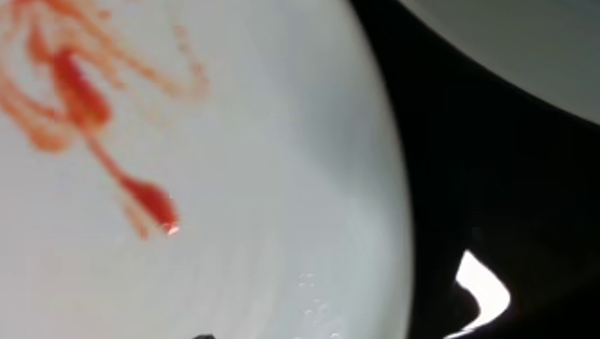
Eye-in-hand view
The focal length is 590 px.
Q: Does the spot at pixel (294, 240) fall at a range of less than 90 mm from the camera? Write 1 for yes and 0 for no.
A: 0
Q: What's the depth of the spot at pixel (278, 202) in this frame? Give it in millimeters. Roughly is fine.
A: 132 mm.
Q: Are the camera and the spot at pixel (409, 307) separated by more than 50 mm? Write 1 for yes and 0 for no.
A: 1
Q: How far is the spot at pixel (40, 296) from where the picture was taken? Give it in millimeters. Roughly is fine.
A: 177 mm.
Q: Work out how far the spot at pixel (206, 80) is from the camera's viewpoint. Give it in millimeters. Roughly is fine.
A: 132 mm.
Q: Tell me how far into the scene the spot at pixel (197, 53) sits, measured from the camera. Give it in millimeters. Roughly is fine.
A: 132 mm.
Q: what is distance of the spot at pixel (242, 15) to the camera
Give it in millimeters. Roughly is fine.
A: 123 mm.
